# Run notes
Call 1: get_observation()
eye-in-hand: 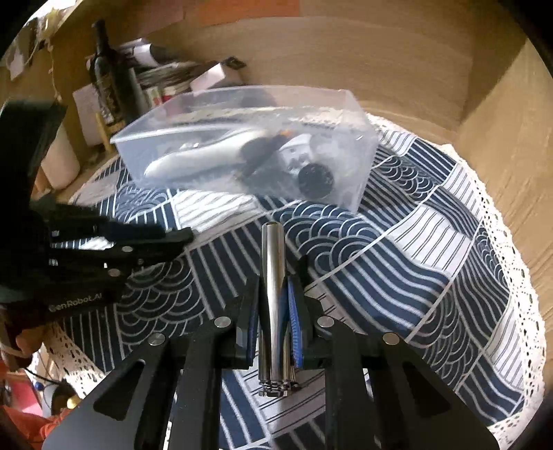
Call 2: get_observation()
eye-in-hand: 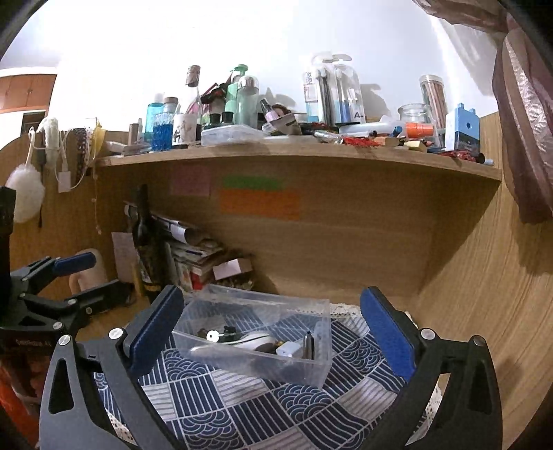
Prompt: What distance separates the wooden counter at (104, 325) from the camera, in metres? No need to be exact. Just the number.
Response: 0.34

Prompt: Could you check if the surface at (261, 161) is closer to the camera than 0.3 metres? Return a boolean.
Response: false

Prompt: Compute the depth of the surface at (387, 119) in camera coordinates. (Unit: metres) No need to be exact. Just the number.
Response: 0.25

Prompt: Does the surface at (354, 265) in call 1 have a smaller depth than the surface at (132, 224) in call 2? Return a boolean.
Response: true

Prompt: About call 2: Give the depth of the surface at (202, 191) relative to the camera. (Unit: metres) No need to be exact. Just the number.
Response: 0.54

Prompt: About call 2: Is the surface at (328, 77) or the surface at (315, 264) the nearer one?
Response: surface at (328, 77)

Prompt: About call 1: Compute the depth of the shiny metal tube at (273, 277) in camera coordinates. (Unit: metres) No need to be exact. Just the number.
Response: 0.11

